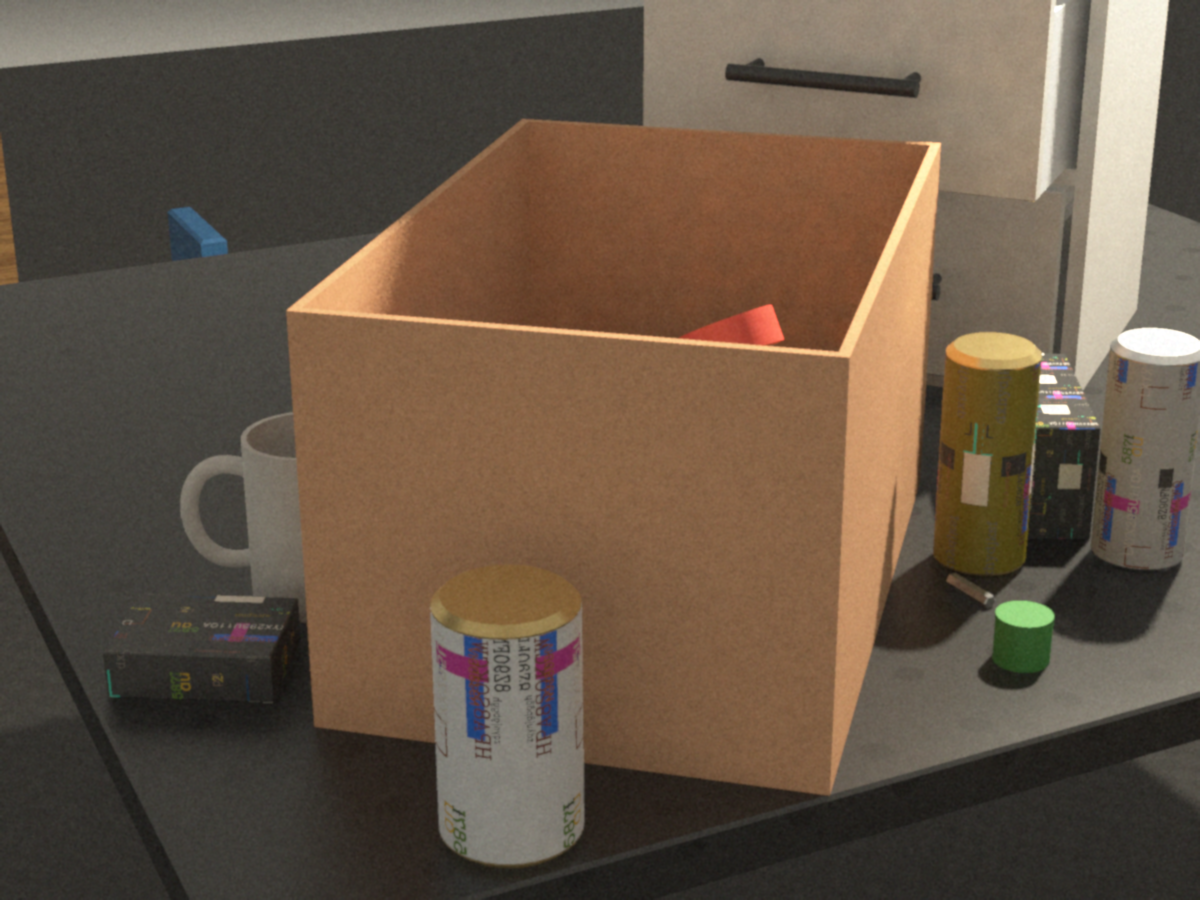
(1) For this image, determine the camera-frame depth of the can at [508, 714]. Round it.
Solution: roughly 34 inches
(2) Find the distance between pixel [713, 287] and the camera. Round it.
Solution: roughly 50 inches
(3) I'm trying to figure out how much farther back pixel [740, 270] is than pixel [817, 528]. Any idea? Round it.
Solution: roughly 14 inches
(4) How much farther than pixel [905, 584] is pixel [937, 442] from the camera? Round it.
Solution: roughly 8 inches
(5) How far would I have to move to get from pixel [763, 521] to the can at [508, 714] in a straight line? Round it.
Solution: roughly 6 inches
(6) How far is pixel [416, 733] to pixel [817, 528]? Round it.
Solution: roughly 9 inches
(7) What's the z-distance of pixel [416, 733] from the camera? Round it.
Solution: roughly 40 inches
